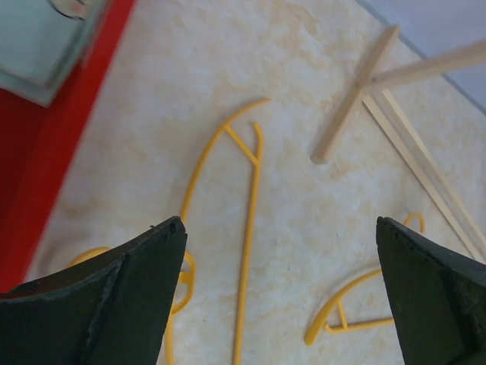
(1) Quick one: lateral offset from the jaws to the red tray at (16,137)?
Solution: left: 0.196 m
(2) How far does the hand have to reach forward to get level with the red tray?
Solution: 0.099 m
